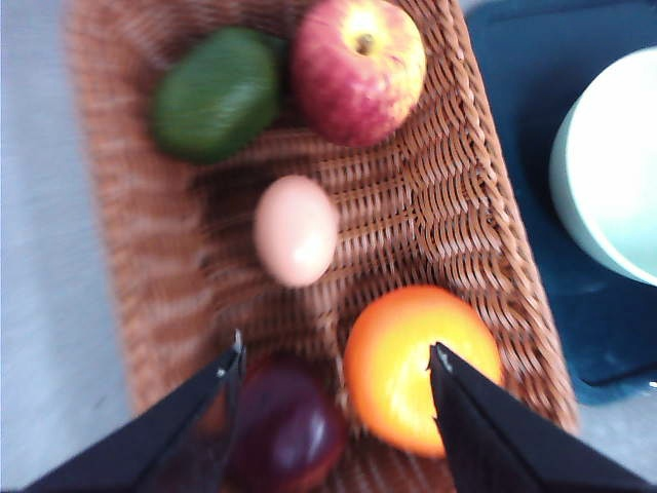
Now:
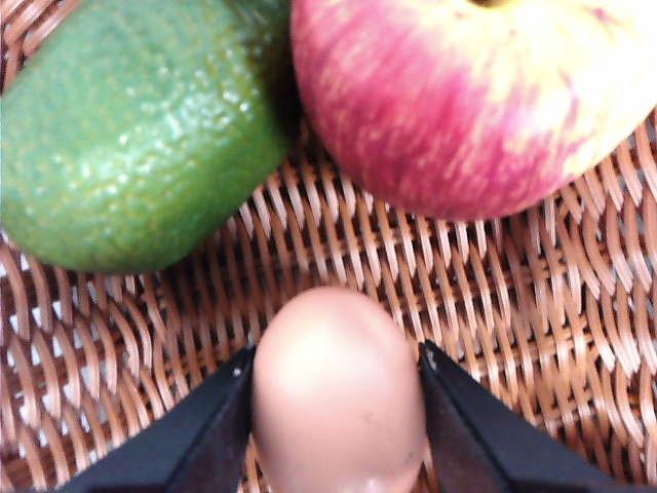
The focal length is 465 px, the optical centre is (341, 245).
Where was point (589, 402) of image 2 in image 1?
[416, 247]
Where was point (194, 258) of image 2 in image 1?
[221, 174]
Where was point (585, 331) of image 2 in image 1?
[413, 212]
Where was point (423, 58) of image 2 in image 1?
[341, 65]
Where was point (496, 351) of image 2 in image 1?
[373, 222]
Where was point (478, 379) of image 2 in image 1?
[365, 236]
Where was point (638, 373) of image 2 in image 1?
[434, 226]
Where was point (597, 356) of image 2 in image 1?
[419, 224]
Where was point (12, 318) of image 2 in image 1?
[140, 180]
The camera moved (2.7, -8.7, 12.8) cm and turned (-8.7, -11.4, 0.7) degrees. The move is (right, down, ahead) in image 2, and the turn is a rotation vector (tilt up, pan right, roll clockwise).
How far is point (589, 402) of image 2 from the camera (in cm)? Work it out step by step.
In image 1: (416, 247)
Lens distortion: small
Without the rotation = (416, 247) rotated by (8.7, 11.4, -0.7) degrees = (517, 172)
Disparity in y = 172 - 402 = -230 px
Pixels from centre = 172 - 245 = -73 px
Depth = (focal length * move down - pixels from centre * move ahead) / disparity = (465 * (-8.7) - (-73) * 12.8) / (-230) = (-4045.5 - (-934.4)) / (-230) = -3111.1 / (-230) = 13.5 cm
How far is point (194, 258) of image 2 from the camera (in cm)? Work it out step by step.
In image 1: (221, 174)
Lens distortion: small
Without the rotation = (221, 174) rotated by (8.7, 11.4, -0.7) degrees = (312, 104)
Disparity in y = 104 - 258 = -154 px
Pixels from centre = 104 - 245 = -141 px
Depth = (focal length * move down - pixels from centre * move ahead) / disparity = (465 * (-8.7) - (-141) * 12.8) / (-154) = (-4045.5 - (-1804.8)) / (-154) = -2240.7 / (-154) = 14.5 cm
